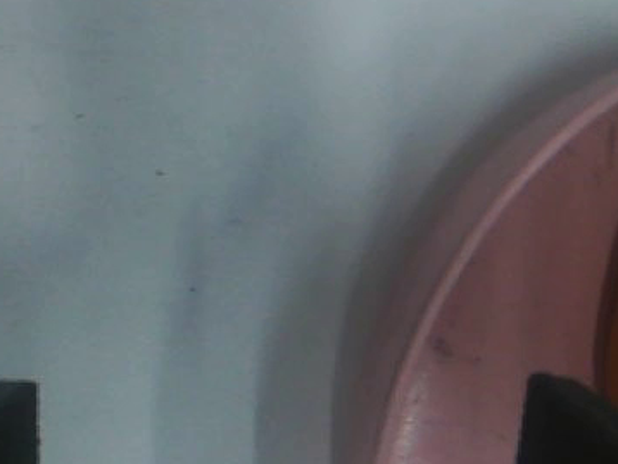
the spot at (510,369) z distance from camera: 0.20m
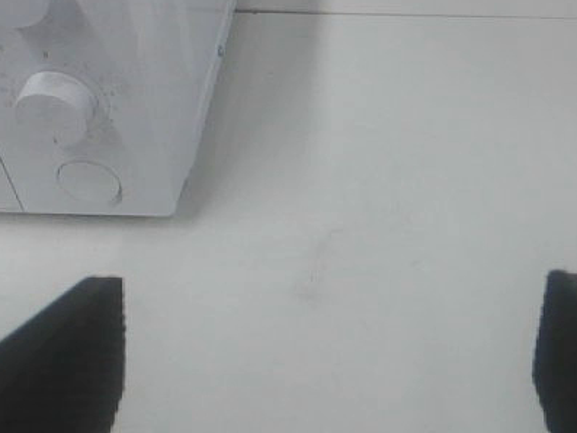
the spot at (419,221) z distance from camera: 0.45m
